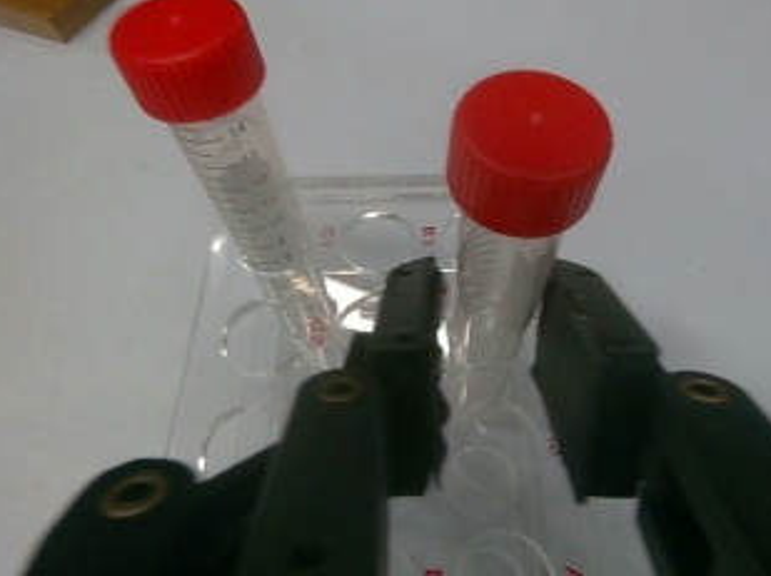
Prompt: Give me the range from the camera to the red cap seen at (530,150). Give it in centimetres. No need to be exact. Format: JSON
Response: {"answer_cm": 5}

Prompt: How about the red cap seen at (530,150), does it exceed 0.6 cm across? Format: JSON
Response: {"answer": true}

